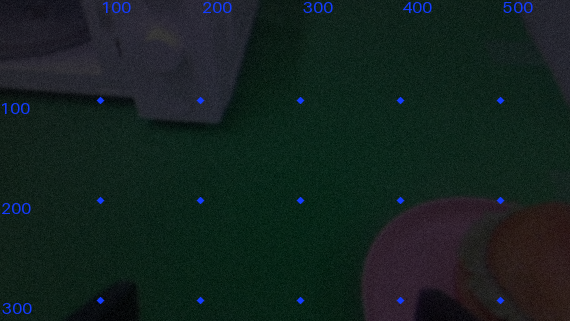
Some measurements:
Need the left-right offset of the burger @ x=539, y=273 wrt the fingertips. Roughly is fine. 176 mm to the right
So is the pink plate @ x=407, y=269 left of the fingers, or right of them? right
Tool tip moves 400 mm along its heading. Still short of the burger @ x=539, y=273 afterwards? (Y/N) N
